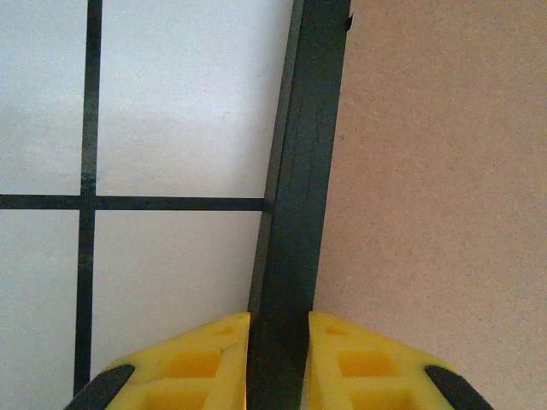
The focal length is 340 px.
Question: How far into the scene is the spot at 392,126, counting from the camera (cm)?
Answer: 11.7

Question: Quick one: depth of the spot at 267,392 (cm)?
Answer: 9.0

Question: Measure the spot at 273,199 to the spot at 291,355, straight line. [cm]
Answer: 4.3

Question: What's the depth of the spot at 273,199 in this frame (cm)?
Answer: 9.5

Question: Give an estimate of the distance between the spot at 336,335 and the spot at 392,126. [cm]
Answer: 7.4

